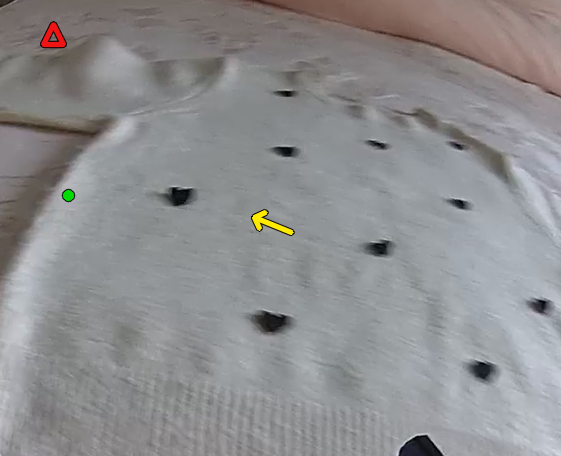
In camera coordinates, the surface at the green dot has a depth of 32.6 cm.
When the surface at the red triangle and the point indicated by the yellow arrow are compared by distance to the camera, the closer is the point indicated by the yellow arrow.
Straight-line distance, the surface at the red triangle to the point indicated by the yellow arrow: 44.4 cm.
